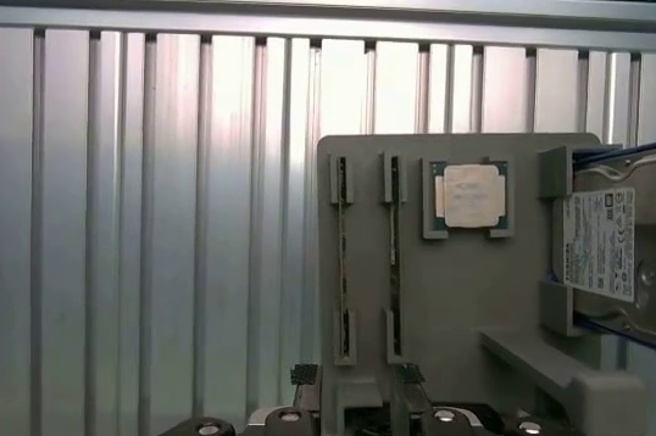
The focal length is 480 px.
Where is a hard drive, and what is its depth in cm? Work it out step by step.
Pixel: (639, 223)
Edge pixels: (638, 147), (638, 340)
Size in the image = 340 − 147 = 193 px
Real size ≈ 10.3 cm
Distance = focal length × real size / size in the image = 480 × 10.3 / 193 = 25.6 cm
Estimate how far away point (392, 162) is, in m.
0.324
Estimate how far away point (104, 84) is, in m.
0.346
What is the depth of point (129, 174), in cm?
34.7
